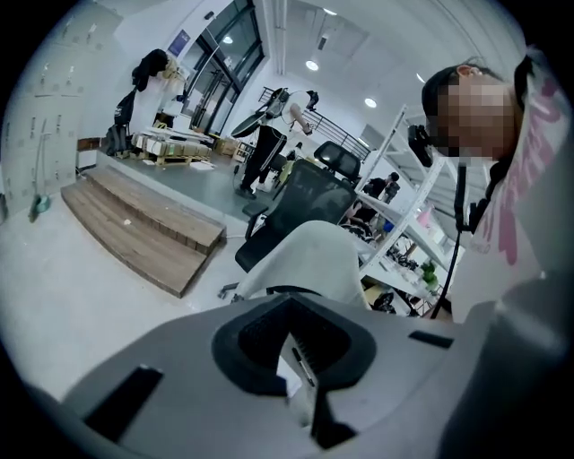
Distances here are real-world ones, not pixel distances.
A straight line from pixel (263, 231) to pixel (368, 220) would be 2.026 m long.
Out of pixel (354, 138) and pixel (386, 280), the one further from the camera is pixel (354, 138).
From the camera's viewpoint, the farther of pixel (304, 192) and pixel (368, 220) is pixel (368, 220).
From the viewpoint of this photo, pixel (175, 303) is 0.580 m away.
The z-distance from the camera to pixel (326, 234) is 0.447 m.
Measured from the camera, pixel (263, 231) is 0.920 m away.
